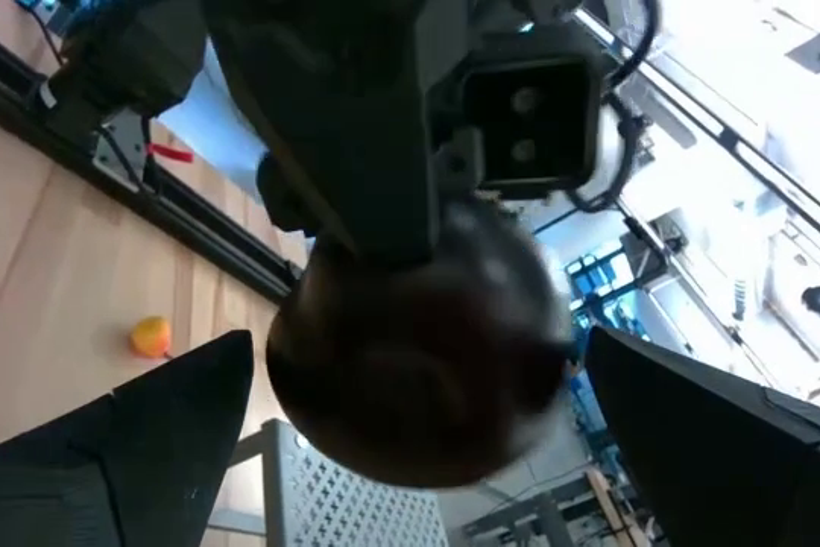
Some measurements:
<question>Is the gripper more to the left than the small orange ball at [151, 336] is? True or false?</question>
<answer>false</answer>
<question>Operator question: is the perforated metal stand at [330, 508] on the right of the gripper? True or false?</question>
<answer>false</answer>
<question>Find how much the perforated metal stand at [330, 508] is above or below the end effector axis, per the wrist camera. Measure in cm.</question>
<answer>down 19.6 centimeters</answer>
<question>From the fingertips, how far forward (along the gripper axis) is the small orange ball at [151, 336] in cm?</question>
<answer>27.2 centimeters</answer>
<question>From the tips of the fingers, how far forward along the approach axis is the perforated metal stand at [330, 508] in cm?</question>
<answer>14.4 centimeters</answer>
